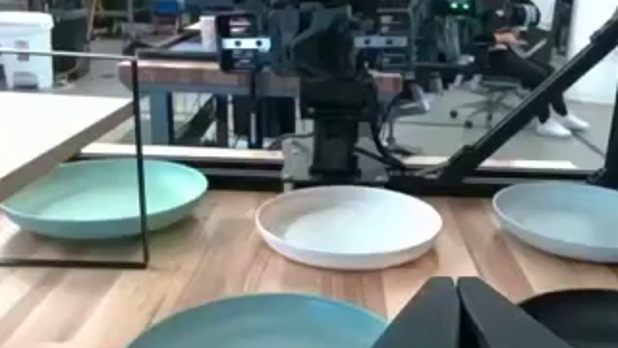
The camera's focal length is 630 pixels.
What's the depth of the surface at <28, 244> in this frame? About 61.4 centimetres
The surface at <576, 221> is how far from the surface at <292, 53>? About 37.6 centimetres
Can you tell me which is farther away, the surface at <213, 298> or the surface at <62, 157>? The surface at <213, 298>
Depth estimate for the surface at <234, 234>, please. About 64.7 centimetres
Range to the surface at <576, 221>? About 67.7 centimetres
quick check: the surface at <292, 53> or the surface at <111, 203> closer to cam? The surface at <292, 53>
